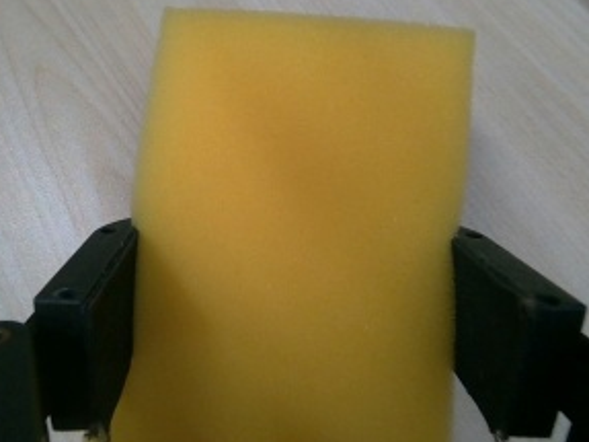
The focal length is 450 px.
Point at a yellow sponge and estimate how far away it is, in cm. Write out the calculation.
Position in the image: (302, 163)
Edges: (139, 233), (448, 252)
Span in pixels = √((448 − 139)² + (252 − 233)²) = 310 px
True span ≈ 5.7 cm
Depth = focal length × true span ÷ span in pixels = 450 × 5.7 ÷ 310 = 8.3 cm
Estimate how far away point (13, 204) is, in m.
0.141
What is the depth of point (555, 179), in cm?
12.9
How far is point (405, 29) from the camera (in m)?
0.083
